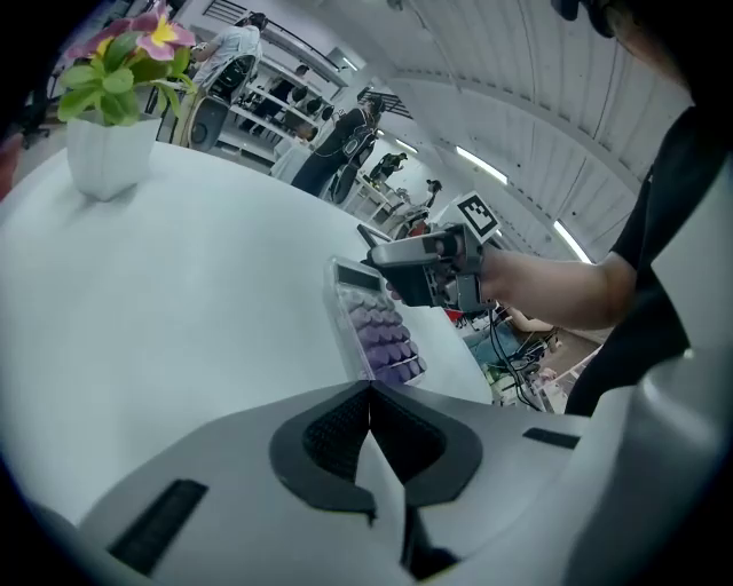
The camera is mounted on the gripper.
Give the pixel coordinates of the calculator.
(383,338)

